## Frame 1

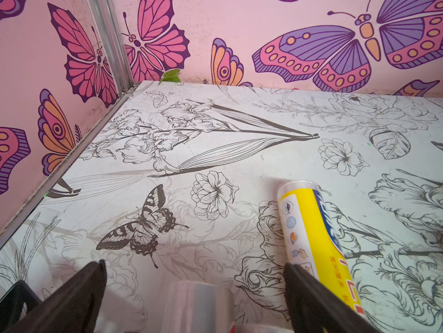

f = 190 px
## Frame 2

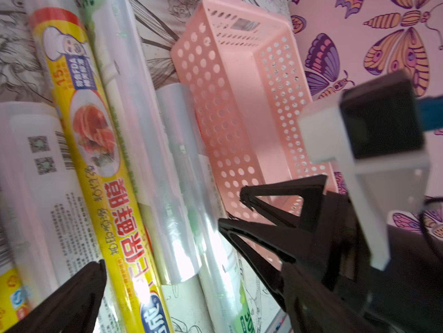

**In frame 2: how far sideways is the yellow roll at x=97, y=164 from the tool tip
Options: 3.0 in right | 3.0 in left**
3.0 in left

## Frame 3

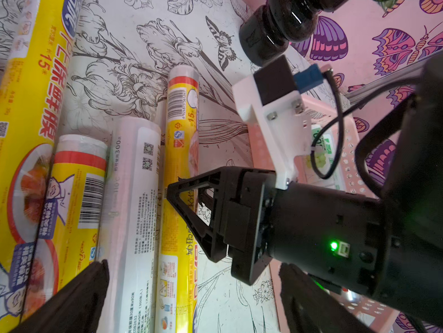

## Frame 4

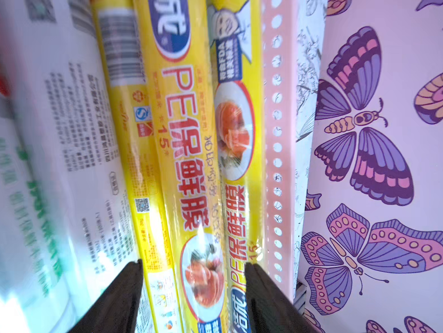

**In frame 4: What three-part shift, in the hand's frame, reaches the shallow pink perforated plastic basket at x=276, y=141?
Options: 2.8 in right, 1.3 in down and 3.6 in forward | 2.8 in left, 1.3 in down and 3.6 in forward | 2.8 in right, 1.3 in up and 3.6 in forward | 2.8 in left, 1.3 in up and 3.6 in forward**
2.8 in right, 1.3 in up and 3.6 in forward

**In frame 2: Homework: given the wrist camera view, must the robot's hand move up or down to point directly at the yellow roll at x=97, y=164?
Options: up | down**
up

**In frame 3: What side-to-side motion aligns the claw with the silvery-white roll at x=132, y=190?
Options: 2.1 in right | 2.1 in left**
2.1 in left

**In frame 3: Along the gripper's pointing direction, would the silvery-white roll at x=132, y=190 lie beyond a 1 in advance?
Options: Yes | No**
Yes

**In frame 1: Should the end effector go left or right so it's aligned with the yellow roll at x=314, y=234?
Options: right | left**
right

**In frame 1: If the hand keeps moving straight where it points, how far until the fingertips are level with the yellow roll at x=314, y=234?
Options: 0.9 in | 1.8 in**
1.8 in

